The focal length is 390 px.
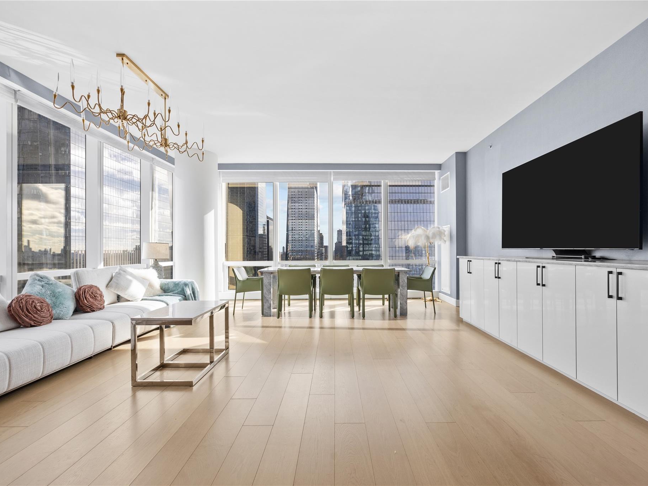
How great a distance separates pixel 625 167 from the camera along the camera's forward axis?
275 cm

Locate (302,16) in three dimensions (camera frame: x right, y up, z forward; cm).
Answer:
(-15, 168, 287)

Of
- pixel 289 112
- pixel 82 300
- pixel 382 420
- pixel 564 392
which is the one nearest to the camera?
pixel 382 420

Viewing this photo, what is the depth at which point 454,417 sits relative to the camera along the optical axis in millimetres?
2325

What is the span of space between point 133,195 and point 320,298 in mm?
3302

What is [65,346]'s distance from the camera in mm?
3252

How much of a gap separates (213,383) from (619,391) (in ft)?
9.21

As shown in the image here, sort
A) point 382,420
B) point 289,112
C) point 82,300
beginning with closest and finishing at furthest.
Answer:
point 382,420, point 82,300, point 289,112

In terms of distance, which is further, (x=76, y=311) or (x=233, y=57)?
(x=76, y=311)

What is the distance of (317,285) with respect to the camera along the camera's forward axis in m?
7.63

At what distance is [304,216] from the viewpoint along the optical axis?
821 cm

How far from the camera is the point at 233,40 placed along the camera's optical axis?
127 inches

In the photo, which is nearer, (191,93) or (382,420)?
(382,420)

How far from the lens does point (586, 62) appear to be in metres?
3.46

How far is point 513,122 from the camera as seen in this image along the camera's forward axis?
4.92m

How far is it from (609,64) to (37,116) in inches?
218

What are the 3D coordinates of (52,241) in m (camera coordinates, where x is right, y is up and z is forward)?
(-2.98, 0.02, 4.36)

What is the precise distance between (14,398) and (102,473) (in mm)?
1523

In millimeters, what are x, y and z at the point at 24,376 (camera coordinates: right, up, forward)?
(-2120, -945, 2826)

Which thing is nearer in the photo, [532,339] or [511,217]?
[532,339]

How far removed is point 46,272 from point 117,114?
2004 millimetres

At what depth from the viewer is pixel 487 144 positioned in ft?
19.0

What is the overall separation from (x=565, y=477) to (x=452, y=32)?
3.04 meters
